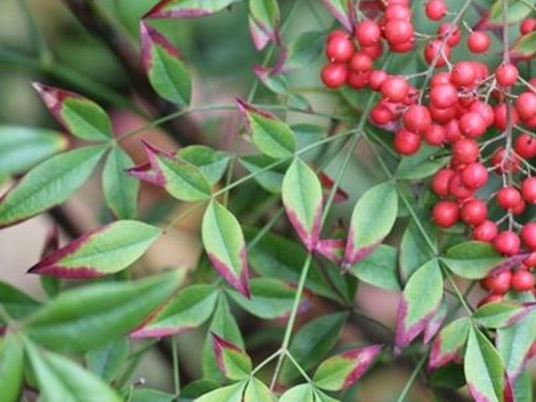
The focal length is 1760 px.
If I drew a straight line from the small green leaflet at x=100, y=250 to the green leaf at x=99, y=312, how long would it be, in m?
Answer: 0.074 meters
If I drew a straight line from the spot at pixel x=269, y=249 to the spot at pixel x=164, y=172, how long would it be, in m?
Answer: 0.059 meters
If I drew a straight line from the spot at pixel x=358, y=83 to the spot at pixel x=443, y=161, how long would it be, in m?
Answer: 0.035 meters
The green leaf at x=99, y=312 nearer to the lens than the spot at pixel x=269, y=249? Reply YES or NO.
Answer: YES.
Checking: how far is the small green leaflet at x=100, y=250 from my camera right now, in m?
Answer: Somewhere near 0.475 meters.
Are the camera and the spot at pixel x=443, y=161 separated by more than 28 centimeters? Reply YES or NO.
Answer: YES.
